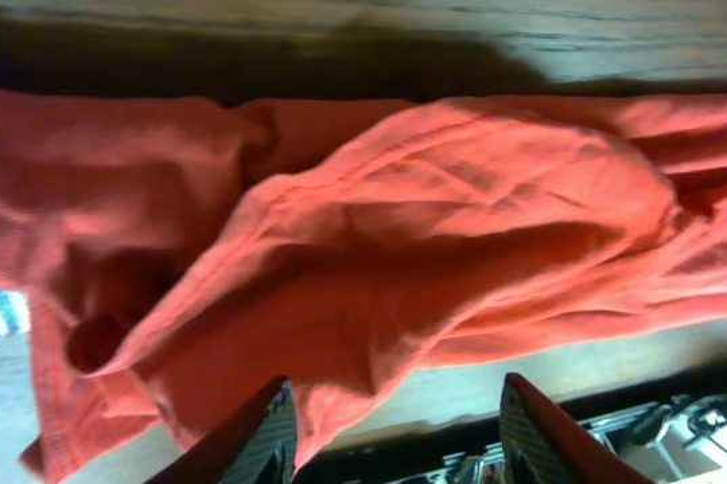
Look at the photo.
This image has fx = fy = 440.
(1) Tell me if the tool tip is pointed at the orange-red cloth at (343, 242) with no more than 2 inches of miss.
Solution: Yes
(2) I need the approach-axis distance from the fingertips to the orange-red cloth at (343, 242). I need it in inches. No need to be exact.
Solution: 3
